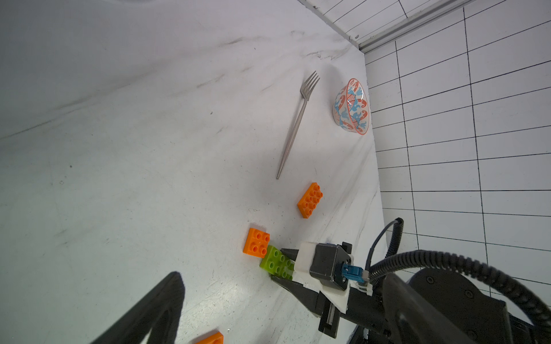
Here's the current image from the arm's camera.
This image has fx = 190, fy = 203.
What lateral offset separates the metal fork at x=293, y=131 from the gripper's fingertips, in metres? right by 0.016 m
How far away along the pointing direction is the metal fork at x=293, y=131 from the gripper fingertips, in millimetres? 278 mm
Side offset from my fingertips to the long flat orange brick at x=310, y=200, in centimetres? right by 4.7 cm
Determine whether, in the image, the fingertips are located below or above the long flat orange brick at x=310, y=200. below
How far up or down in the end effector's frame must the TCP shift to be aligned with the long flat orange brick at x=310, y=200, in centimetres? down by 11.4 cm
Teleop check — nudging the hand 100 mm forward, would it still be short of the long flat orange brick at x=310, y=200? yep
